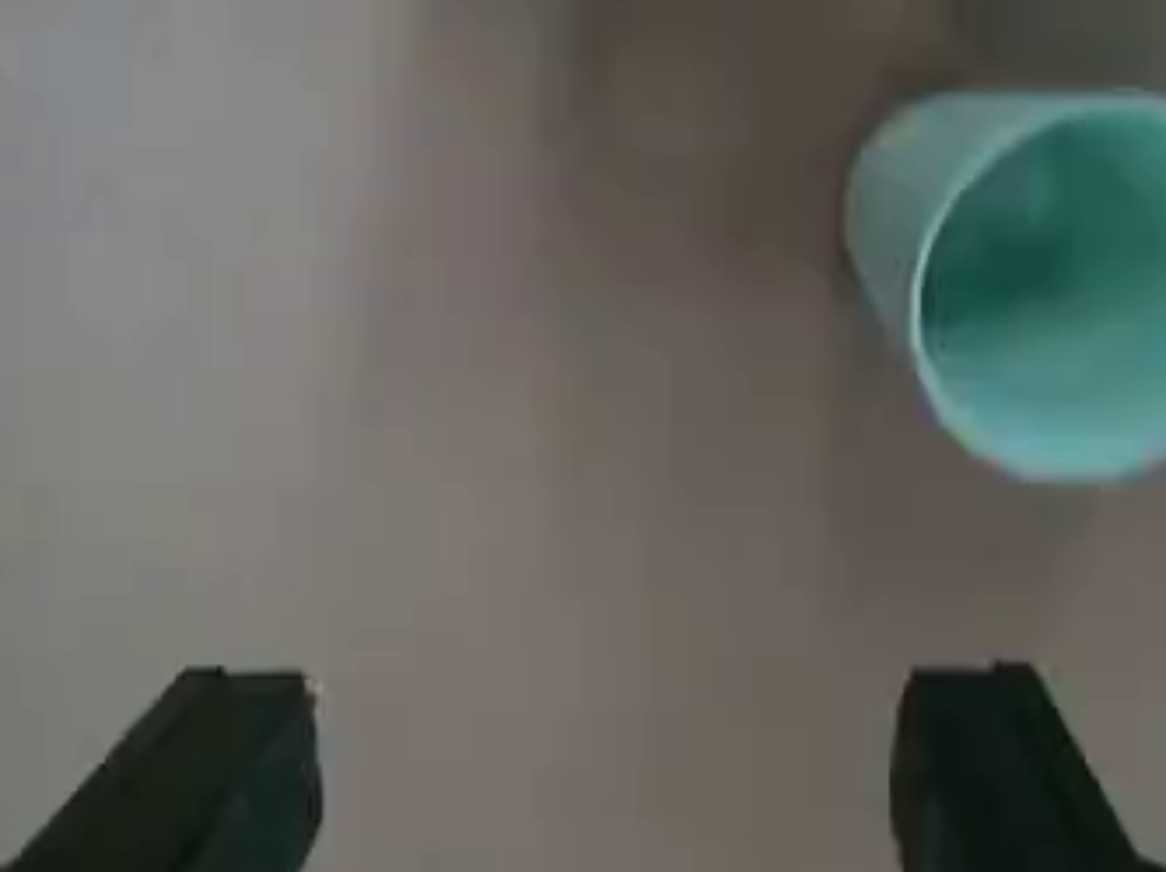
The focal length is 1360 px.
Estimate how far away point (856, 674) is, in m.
0.369
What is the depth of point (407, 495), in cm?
33.2
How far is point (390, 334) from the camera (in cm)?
32.1
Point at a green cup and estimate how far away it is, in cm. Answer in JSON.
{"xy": [1073, 281], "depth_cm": 32.5}
